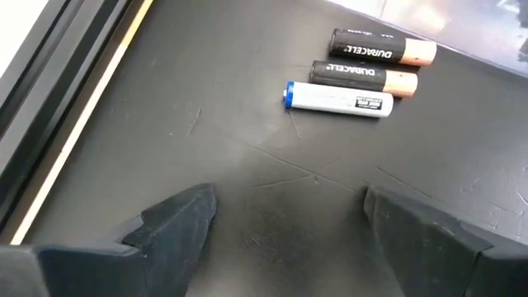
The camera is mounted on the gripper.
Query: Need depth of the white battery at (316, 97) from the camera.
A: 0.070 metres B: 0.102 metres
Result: B
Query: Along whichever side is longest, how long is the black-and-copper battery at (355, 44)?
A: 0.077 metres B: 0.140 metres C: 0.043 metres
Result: C
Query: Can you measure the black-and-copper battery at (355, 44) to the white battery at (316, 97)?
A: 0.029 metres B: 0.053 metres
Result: A
